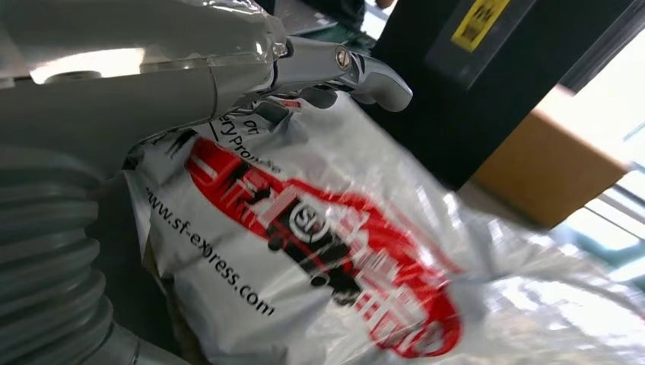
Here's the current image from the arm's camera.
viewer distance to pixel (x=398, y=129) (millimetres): 317
